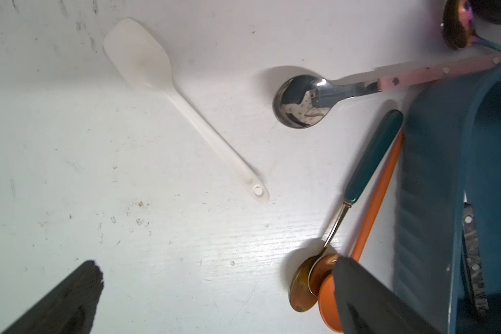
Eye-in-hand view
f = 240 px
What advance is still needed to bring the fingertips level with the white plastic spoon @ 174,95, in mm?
134 mm
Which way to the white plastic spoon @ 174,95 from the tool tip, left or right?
left
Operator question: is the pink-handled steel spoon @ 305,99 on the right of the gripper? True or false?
true
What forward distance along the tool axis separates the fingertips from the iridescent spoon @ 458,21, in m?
0.151 m
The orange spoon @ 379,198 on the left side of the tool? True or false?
false
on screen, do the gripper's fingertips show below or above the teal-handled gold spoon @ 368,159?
below
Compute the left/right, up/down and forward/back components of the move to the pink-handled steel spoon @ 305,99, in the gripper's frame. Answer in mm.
64 mm to the right, 26 mm up and 113 mm forward
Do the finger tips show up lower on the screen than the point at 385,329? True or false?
false
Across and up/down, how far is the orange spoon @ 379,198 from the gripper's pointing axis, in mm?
143 mm to the right and 60 mm down
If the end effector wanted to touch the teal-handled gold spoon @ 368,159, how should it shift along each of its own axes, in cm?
12.7 cm to the right, 2.5 cm down and 11.5 cm forward
